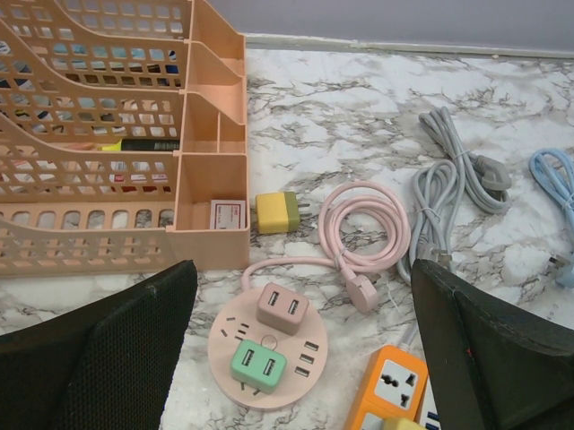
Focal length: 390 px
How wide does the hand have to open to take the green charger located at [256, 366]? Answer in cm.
That'd be about 4.0cm.
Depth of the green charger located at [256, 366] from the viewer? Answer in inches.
The camera is 11.7in from the green charger located at [256, 366].
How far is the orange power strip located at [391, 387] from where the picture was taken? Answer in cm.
34.8cm or so.
